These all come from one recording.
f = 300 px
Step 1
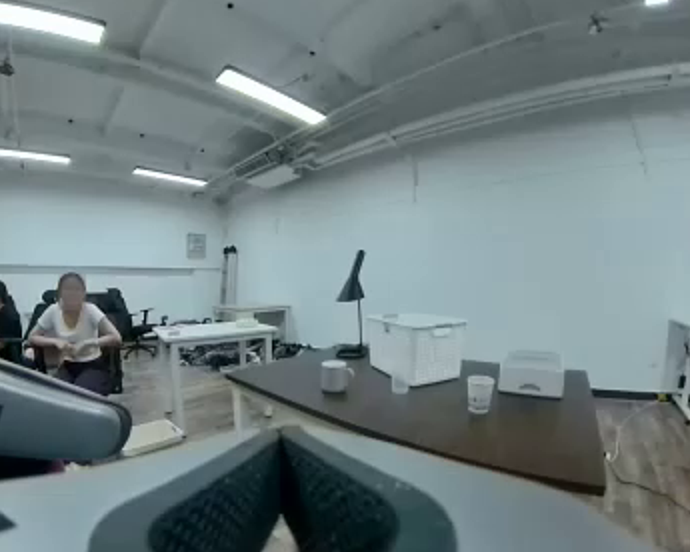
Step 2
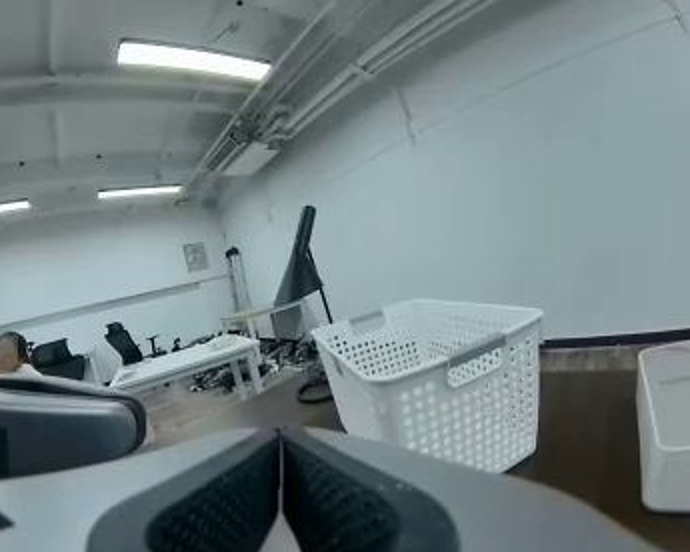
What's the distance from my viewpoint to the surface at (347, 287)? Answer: 3.89 m
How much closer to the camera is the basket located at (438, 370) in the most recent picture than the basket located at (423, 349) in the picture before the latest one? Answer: 0.70 m
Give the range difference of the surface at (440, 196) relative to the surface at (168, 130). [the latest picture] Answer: -0.60 m
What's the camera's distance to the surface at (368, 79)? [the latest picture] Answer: 2.65 m
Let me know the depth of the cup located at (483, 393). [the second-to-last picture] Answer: 0.79 m
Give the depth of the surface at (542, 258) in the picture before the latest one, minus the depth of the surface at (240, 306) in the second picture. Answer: -2.74 m
